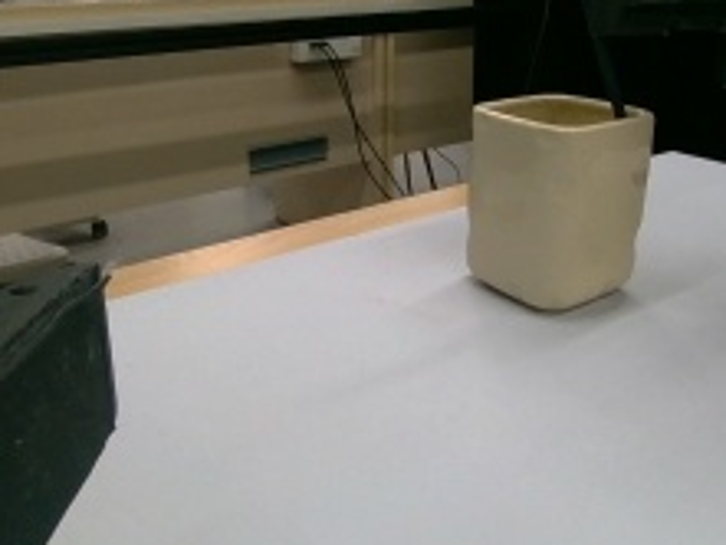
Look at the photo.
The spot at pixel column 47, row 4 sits 48.3 inches from the camera.
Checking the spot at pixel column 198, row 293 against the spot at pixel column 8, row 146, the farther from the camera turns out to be the spot at pixel column 8, row 146.
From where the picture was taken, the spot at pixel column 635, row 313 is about 16.0 inches away.
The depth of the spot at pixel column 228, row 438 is 12.0 inches.
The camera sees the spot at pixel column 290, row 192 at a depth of 85.1 inches.
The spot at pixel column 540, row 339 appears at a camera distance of 14.9 inches.
